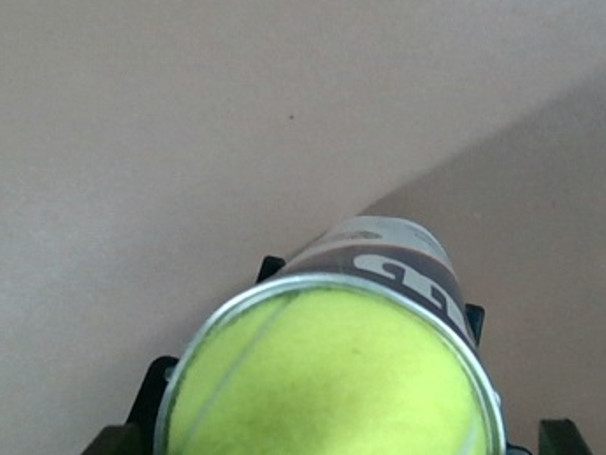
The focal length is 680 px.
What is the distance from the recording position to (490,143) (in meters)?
0.333

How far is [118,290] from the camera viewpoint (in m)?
0.379

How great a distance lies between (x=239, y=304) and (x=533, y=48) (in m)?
0.235

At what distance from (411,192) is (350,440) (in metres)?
0.217

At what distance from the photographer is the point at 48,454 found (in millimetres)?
404

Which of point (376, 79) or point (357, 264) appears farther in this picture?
point (376, 79)

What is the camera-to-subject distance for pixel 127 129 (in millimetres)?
362

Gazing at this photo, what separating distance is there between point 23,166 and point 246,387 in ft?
0.895

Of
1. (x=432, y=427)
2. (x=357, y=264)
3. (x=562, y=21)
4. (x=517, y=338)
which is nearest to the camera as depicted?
(x=432, y=427)

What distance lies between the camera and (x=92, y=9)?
354 millimetres

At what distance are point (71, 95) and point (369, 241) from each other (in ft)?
0.693

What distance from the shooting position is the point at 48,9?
0.358m

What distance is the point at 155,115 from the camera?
35.8cm

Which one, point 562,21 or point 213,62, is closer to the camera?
point 562,21

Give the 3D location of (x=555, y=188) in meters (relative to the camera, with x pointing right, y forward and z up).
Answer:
(0.128, 0.331, 0.019)

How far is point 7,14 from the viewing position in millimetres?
361

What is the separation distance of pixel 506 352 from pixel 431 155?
11.1 centimetres

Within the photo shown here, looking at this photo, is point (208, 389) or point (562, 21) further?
point (562, 21)

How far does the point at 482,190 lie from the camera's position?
1.108 ft

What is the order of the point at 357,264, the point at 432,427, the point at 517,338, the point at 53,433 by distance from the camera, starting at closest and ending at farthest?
the point at 432,427 < the point at 357,264 < the point at 517,338 < the point at 53,433

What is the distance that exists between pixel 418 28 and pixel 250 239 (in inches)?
5.45

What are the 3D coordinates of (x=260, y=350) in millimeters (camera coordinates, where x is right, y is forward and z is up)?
(-8, 147, -26)

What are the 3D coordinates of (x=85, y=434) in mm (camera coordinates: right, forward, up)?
(-118, 398, -114)
